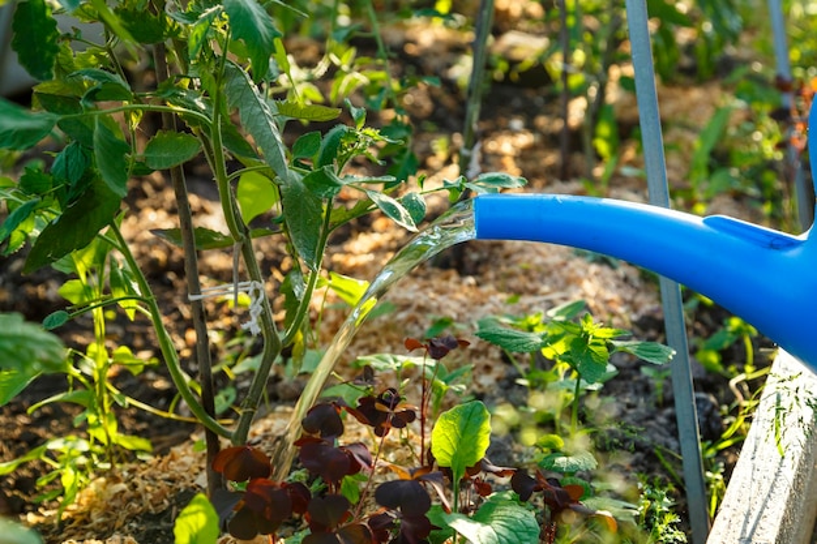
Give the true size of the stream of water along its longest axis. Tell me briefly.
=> Measured along its longest side, the stream of water is about 22.1 centimetres.
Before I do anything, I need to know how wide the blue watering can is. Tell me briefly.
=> Side to side, the width of the blue watering can is about 13.4 centimetres.
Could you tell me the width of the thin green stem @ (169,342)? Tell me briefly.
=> The breadth of the thin green stem @ (169,342) is about 0.8 centimetres.
